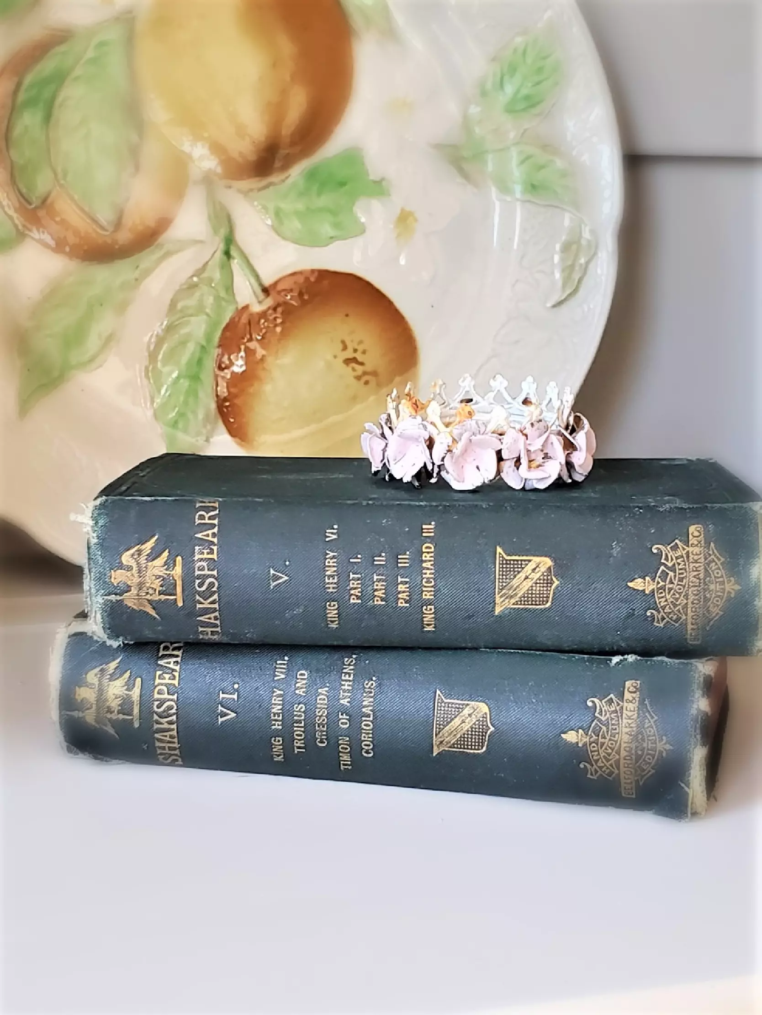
(1) If you measured from the camera, would the miniature crown or the spot at pixel (293, 117) be closer? Answer in JSON.
Solution: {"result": "miniature crown"}
(2) If you measured from the camera, would the dark teal book at (407, 719) or the spot at pixel (33, 657) be closer? Answer in JSON.
Solution: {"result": "dark teal book at (407, 719)"}
(3) If you measured from the camera, would the spot at pixel (182, 219) or the spot at pixel (327, 771) be closer? Answer in JSON.
Solution: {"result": "spot at pixel (327, 771)"}
(4) So how far is the miniature crown at (481, 437) from the dark teal book at (407, 719) (cm)? Answer in JSON.
Solution: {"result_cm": 6.6}
(5) Give the 3D distance separating the spot at pixel (293, 117) and the spot at pixel (33, 657). Measure in cm. Answer in JSON.
Solution: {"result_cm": 16.9}
(6) Estimate the true distance between the spot at pixel (327, 771) and the spot at pixel (182, 219). Measure in cm. Answer in JSON.
Solution: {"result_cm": 17.1}
